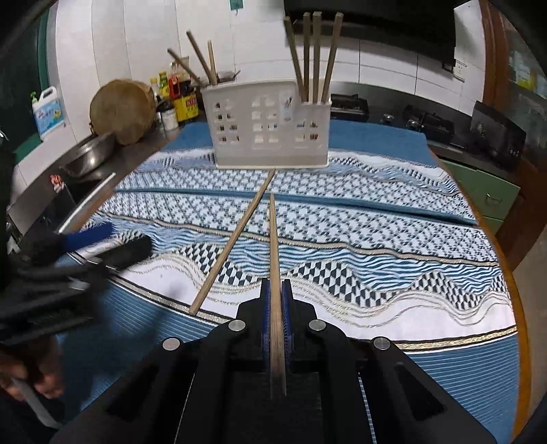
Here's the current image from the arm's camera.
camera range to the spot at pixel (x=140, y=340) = 148 millimetres
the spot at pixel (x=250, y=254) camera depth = 211 millimetres
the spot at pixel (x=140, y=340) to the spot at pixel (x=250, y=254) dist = 141 millimetres
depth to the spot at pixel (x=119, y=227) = 262 millimetres
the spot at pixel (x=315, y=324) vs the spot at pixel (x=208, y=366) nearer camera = the spot at pixel (x=208, y=366)
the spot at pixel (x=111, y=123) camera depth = 601 millimetres
